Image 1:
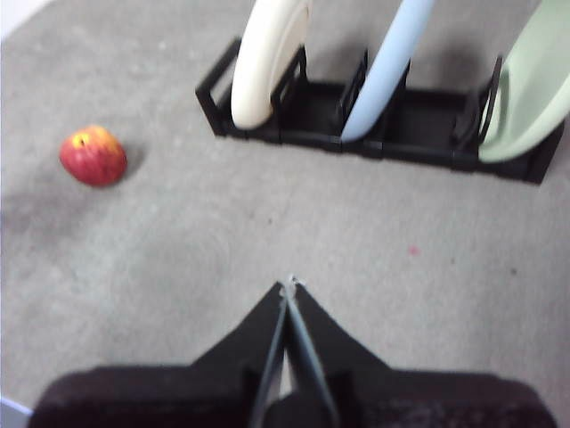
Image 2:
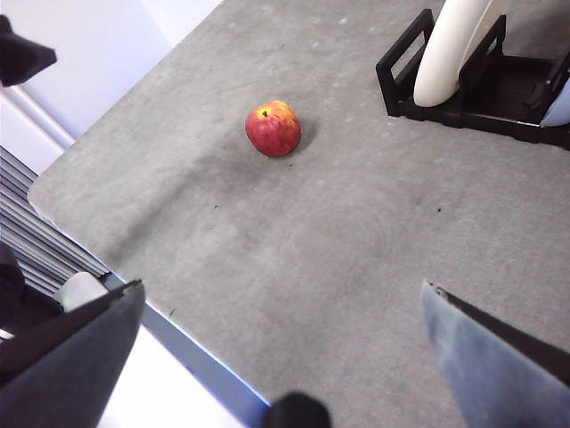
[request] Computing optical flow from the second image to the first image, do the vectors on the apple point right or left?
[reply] Left.
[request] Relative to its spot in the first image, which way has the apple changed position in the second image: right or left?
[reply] Right.
